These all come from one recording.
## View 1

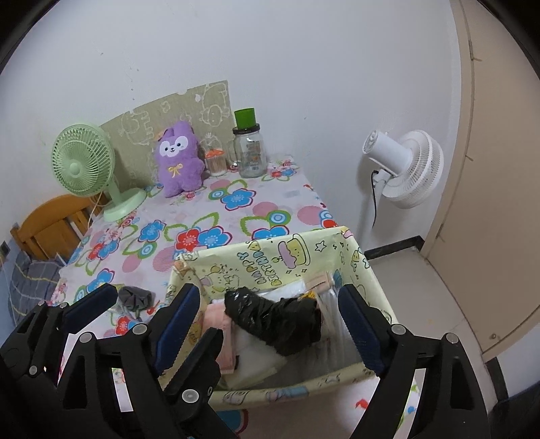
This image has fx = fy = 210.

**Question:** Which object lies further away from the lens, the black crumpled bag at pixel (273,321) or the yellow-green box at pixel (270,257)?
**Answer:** yellow-green box

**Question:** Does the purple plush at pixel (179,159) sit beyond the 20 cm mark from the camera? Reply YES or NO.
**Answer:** YES

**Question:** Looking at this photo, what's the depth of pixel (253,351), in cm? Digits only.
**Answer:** 17.8

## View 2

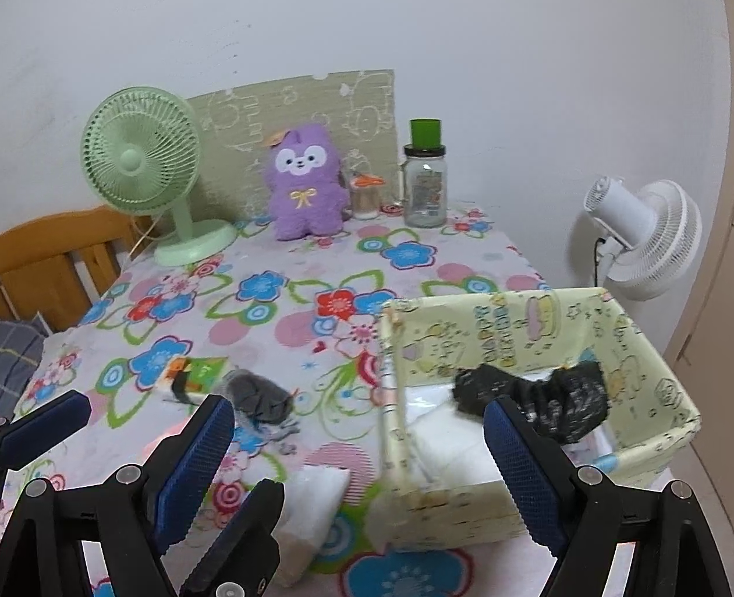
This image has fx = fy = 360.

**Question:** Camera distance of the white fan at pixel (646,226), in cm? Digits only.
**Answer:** 56.3

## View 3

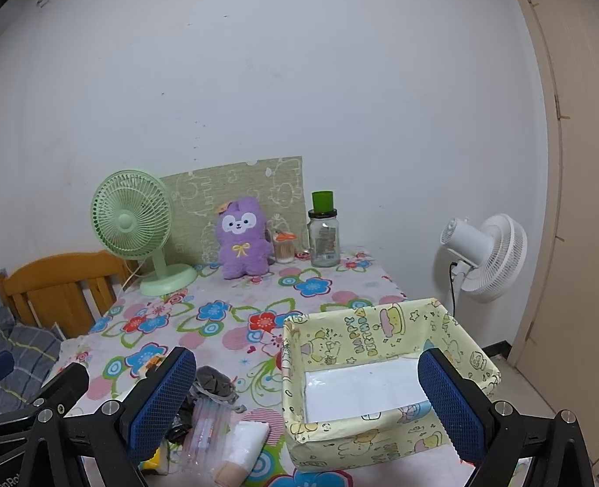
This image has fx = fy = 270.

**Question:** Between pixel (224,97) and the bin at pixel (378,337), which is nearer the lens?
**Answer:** bin at pixel (378,337)

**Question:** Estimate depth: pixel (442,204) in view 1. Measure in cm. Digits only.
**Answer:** 84.3

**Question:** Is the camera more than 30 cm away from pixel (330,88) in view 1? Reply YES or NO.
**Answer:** YES

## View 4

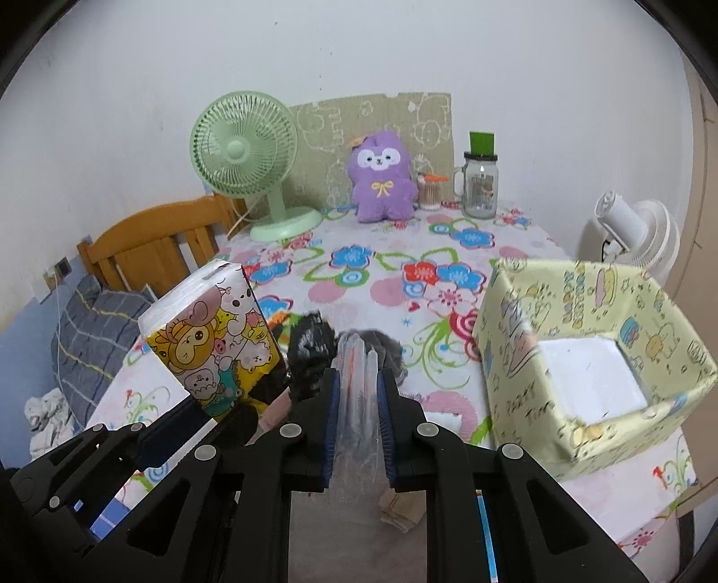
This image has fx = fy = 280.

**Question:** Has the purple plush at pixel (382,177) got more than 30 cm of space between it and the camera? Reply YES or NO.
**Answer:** YES

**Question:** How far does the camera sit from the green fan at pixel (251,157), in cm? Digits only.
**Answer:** 40.8

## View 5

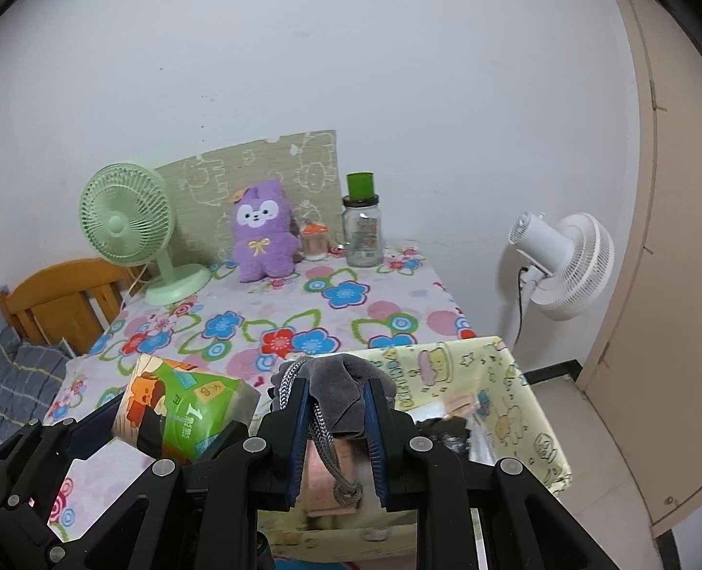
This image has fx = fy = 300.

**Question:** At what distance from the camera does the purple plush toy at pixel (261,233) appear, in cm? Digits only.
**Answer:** 57.4

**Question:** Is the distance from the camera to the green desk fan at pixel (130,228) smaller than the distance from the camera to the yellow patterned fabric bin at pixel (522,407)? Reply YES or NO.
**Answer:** NO

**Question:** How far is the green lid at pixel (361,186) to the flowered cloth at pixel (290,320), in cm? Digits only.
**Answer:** 27.5

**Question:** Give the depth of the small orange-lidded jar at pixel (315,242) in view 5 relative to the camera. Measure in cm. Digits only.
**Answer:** 63.7

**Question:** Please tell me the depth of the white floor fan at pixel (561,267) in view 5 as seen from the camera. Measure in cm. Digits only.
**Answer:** 57.9

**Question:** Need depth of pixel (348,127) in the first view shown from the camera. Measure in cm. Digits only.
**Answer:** 62.7

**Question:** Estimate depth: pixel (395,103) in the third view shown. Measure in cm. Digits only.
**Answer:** 69.9

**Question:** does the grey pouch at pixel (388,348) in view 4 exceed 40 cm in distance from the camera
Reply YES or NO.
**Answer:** NO

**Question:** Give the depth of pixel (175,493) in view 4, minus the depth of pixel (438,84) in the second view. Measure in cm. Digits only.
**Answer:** -55.1

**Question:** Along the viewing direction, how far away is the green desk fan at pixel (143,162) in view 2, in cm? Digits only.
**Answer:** 42.6

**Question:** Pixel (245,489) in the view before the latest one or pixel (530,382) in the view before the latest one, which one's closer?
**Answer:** pixel (245,489) in the view before the latest one

